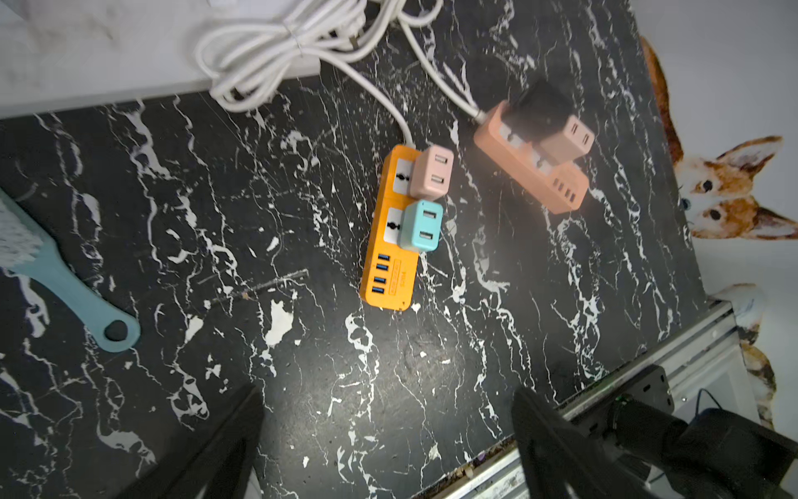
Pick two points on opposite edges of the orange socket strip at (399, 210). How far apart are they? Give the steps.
Actual size ≈ 15.6 cm
Edge pixels: (383, 308), (410, 148)
Apparent size = √((410 − 383)² + (308 − 148)²) = 162 px
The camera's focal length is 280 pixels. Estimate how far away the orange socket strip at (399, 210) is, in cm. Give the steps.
Depth = focal length × actual size ÷ apparent size = 280 × 15.6 ÷ 162 = 27.0 cm
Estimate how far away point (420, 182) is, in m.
0.255
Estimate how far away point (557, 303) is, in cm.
37.6
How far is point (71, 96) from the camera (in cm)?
22.7
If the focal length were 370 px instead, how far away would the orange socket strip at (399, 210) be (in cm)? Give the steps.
Depth = focal length × actual size ÷ apparent size = 370 × 15.6 ÷ 162 = 35.6 cm
